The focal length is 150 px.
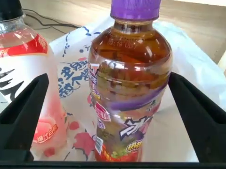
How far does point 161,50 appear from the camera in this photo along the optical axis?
0.309ft

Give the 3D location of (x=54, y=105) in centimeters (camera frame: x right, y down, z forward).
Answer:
(-6.7, 2.4, 17.0)

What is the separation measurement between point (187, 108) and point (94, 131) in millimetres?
171

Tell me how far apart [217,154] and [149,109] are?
1.70 inches

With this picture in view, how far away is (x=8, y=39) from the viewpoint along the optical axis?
0.111 metres

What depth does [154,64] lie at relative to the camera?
3.59 inches

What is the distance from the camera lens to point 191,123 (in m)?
0.098

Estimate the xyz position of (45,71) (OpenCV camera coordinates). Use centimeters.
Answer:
(-6.1, -1.2, 13.5)

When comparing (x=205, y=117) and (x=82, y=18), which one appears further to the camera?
(x=82, y=18)

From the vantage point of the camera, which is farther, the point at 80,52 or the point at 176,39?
the point at 80,52

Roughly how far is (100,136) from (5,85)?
99 mm

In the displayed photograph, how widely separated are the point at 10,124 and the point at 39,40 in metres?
0.080

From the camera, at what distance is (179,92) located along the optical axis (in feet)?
0.365

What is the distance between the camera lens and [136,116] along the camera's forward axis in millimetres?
109

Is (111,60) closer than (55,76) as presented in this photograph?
Yes

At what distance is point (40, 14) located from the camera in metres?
0.678

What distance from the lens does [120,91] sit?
0.095 meters

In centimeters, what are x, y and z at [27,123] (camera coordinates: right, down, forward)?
(-4.7, 2.2, 8.0)

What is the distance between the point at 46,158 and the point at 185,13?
0.440m

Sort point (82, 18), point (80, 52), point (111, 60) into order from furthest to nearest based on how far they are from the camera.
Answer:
point (82, 18), point (80, 52), point (111, 60)

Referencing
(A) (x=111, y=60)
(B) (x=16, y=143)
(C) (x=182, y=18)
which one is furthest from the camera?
(C) (x=182, y=18)

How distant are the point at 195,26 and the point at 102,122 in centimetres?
39.7
